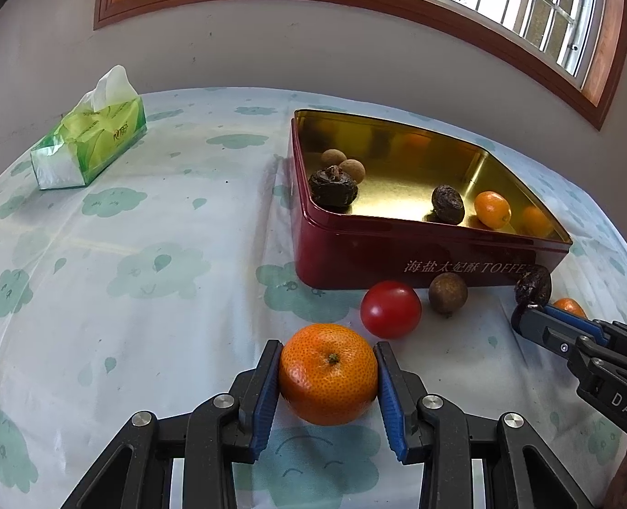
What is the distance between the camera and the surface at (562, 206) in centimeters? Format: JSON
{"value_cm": 36.6}
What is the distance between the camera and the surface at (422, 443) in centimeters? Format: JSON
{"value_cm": 5.9}
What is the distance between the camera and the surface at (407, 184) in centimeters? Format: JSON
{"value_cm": 26.9}
